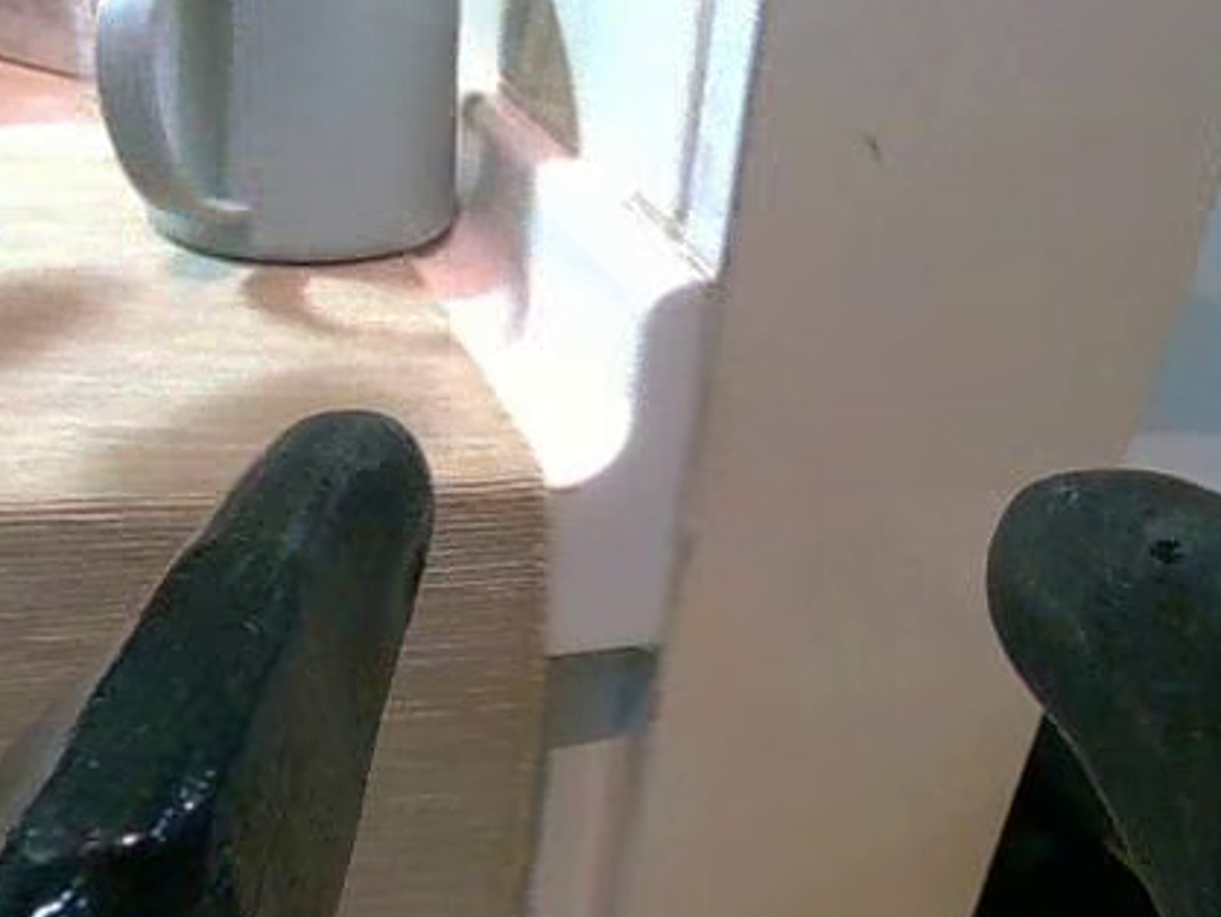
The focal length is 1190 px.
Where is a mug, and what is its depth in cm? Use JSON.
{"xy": [276, 13], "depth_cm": 24.7}
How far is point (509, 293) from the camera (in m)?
0.255
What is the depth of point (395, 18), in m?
0.260
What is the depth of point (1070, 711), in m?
0.091
